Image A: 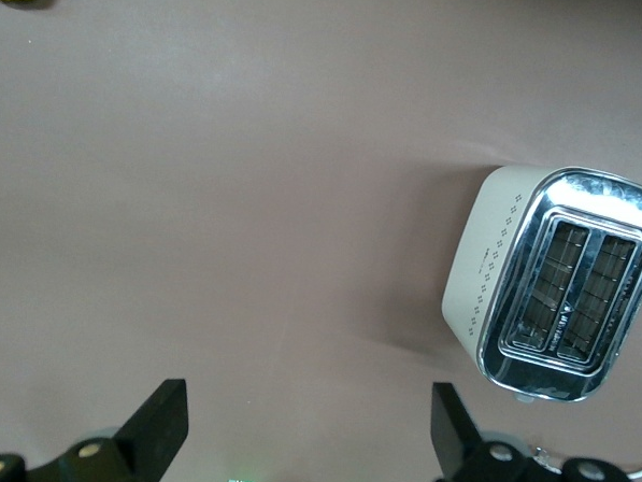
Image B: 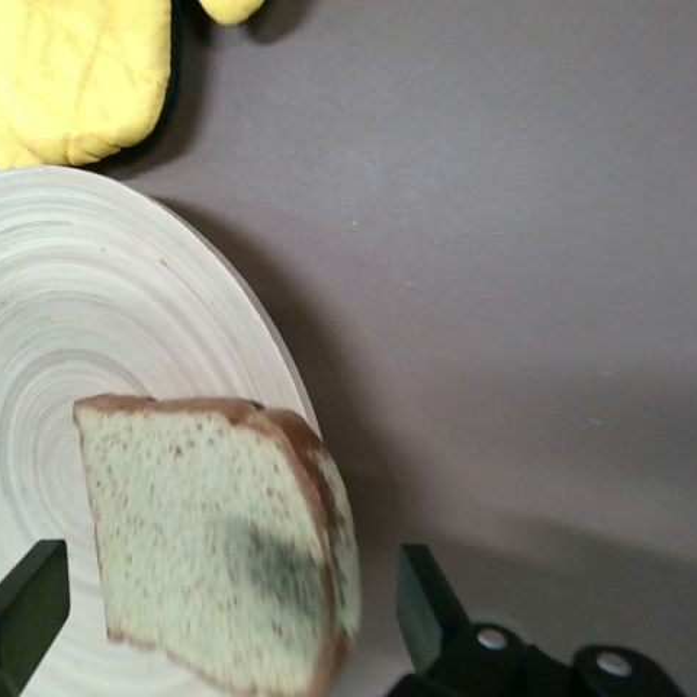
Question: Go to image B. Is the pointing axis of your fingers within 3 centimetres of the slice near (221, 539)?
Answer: yes

